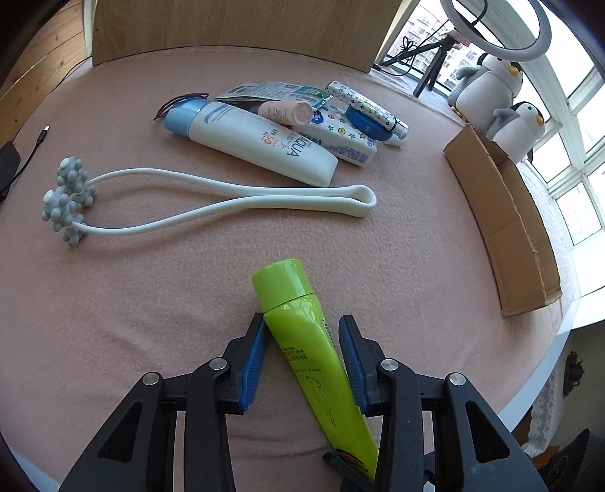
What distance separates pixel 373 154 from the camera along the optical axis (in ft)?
0.602

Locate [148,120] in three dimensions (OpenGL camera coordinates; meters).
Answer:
(-0.148, 0.131, -0.156)

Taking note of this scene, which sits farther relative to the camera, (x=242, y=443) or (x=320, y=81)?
(x=320, y=81)

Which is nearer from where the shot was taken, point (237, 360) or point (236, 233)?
point (237, 360)

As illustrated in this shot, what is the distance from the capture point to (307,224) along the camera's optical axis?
0.527 ft

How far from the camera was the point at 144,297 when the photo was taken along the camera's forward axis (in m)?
0.112

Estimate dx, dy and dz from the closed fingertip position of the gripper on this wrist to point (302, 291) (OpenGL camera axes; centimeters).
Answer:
(0.0, 2.0, 2.6)

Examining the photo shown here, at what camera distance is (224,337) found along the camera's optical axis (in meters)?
0.119

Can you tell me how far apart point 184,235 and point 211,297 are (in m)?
0.043

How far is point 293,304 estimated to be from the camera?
10.0cm

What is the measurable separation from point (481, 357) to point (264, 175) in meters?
0.262

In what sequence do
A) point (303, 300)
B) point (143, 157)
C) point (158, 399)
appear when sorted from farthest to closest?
point (143, 157) > point (303, 300) > point (158, 399)

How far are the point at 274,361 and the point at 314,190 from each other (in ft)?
0.379

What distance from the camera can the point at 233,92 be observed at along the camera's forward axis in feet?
0.619

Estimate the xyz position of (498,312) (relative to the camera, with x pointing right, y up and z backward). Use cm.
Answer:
(22.9, -6.4, -19.6)

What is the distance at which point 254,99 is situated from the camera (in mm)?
173

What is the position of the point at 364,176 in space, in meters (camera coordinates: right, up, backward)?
(0.055, 0.074, -0.197)

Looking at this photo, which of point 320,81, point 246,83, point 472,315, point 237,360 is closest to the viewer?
point 237,360

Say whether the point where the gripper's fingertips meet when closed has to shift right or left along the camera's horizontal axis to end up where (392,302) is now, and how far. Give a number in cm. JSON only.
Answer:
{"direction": "right", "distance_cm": 6.4}

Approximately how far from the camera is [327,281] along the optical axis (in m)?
0.149

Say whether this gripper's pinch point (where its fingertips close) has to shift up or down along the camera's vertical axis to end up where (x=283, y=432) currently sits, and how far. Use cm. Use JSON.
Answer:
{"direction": "down", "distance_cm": 6.5}

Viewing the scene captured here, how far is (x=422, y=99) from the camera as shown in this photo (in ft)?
1.207

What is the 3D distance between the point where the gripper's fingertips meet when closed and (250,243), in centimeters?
5.7

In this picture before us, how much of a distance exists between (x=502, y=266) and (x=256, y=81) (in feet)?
1.208

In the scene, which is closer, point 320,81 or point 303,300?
point 303,300

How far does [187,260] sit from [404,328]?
6.03 inches

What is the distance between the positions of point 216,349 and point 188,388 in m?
0.056
